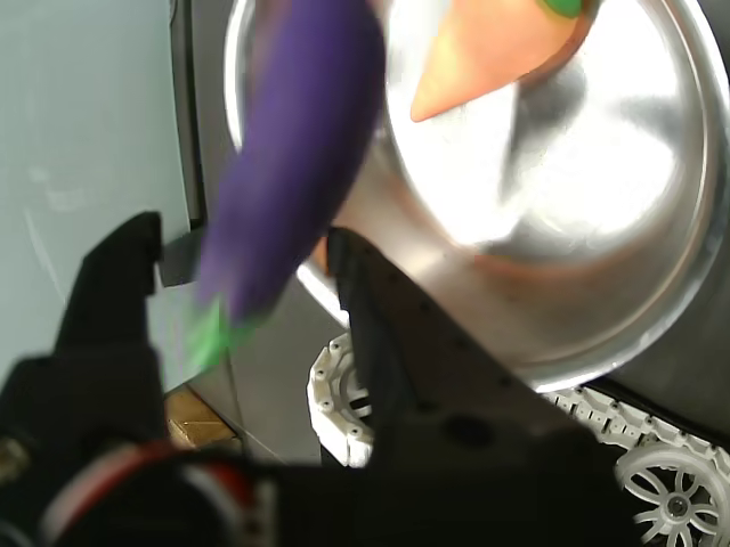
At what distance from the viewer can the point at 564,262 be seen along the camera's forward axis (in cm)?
23.5

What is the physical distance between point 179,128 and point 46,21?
7.00 inches

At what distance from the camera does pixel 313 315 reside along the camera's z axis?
0.406m

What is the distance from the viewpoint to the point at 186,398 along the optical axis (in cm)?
68.2

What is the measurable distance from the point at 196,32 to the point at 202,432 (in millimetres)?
516

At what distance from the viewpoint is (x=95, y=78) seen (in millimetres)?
344

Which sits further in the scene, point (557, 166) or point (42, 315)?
point (42, 315)

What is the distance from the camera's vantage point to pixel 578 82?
199 mm

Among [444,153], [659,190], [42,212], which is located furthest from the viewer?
[42,212]

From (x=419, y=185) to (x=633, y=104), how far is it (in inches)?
5.35

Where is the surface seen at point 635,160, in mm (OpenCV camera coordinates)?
(134, -55, 195)

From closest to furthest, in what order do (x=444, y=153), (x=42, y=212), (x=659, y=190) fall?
(x=659, y=190) < (x=444, y=153) < (x=42, y=212)

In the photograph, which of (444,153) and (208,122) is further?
(208,122)

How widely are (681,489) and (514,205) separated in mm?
192

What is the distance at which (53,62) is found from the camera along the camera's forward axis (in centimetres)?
31.1

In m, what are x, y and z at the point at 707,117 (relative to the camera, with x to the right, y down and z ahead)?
(0.097, -0.043, 0.097)

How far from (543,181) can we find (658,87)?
0.273 feet

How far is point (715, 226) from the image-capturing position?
0.348 ft

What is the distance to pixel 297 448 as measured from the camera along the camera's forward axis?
0.534 m

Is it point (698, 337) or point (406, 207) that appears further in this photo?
point (406, 207)

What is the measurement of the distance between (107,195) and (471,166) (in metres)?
0.317

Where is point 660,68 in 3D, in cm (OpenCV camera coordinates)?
(14.0, -9.5, 16.8)

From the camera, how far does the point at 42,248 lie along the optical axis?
0.363m
